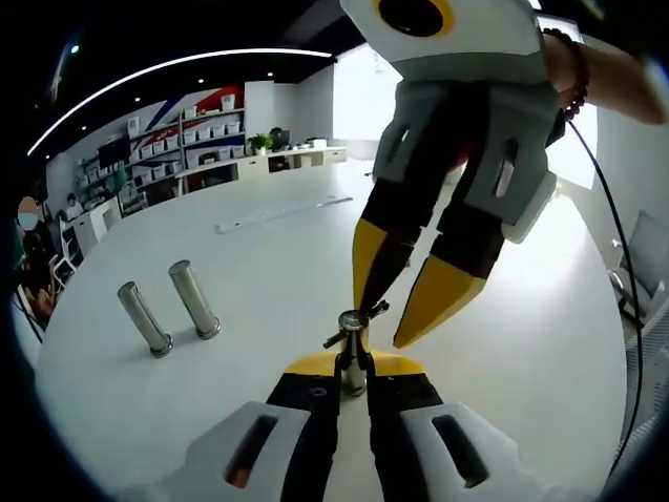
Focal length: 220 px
1. Where in the image can you see a metal pin? It may not be in the frame, in which case answer "None".
column 354, row 340
2. Give a pixel on any table, and its distance along the optical axis in centimeters. It may not be in the frame, in which case answer "None".
column 262, row 262, 26.7 centimeters
